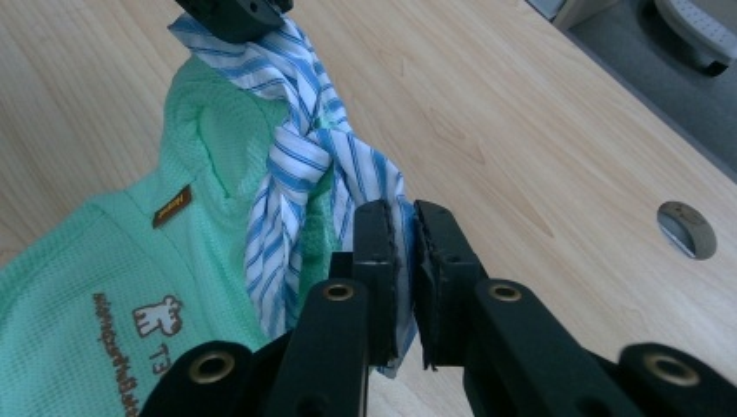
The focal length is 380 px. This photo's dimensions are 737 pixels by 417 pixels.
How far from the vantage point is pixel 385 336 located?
78 mm

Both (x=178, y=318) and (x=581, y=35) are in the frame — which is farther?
(x=581, y=35)

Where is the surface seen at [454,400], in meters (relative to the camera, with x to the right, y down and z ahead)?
(0.048, 0.105, 0.206)

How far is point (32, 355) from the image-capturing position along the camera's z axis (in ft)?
0.592

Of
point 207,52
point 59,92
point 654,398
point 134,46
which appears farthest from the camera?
point 134,46

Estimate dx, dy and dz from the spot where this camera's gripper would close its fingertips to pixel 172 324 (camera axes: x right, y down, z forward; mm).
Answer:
(-111, 52, 85)

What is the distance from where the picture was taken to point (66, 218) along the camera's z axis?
0.213 meters

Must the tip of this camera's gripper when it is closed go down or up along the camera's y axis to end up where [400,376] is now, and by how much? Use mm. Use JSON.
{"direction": "down", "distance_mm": 83}

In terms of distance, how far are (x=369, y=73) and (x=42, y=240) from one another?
240 mm

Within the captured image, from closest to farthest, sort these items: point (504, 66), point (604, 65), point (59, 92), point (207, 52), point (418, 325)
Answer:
point (418, 325) → point (207, 52) → point (59, 92) → point (504, 66) → point (604, 65)

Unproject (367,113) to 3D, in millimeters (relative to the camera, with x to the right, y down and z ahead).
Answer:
(1, -72, 284)

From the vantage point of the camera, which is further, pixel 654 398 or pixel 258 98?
pixel 258 98

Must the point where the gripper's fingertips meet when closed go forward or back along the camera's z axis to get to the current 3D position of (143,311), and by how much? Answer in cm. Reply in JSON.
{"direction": "forward", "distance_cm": 8.6}

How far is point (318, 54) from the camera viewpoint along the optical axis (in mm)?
301

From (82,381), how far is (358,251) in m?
0.184

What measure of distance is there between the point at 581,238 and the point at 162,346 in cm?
27.2

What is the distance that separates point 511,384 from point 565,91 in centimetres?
34.3

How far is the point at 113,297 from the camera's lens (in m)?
0.198

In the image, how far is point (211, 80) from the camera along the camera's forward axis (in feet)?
0.465

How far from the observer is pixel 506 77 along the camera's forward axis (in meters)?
0.327

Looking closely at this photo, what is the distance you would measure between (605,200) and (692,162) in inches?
4.21

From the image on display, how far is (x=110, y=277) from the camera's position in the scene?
0.202m

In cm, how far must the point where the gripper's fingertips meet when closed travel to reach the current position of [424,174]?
16.2

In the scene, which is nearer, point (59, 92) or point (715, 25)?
point (59, 92)

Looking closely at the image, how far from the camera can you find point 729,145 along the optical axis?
111.7cm

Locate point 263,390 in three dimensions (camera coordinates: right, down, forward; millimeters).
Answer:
(-17, 29, 61)

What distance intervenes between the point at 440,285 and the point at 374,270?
0.014 meters
